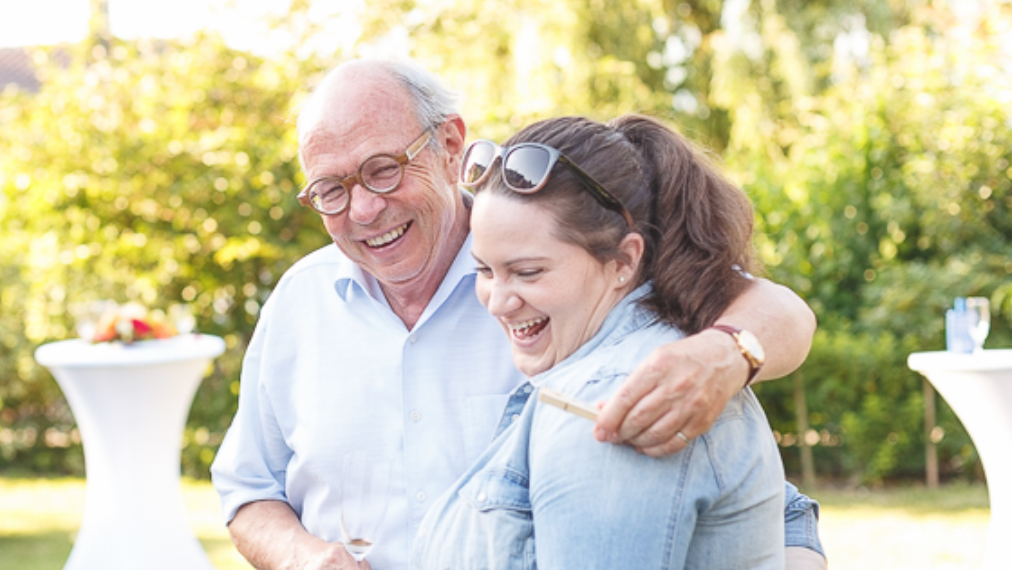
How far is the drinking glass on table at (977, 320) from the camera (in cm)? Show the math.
Endpoints: (976, 296), (980, 351)
Physical span ≈ 22.2 cm
Apparent span = √((980 − 976)² + (351 − 296)²) = 55 px
Focal length ≈ 1210 px
Depth = focal length × physical span / apparent span = 1210 × 22.2 / 55 = 488.4 cm
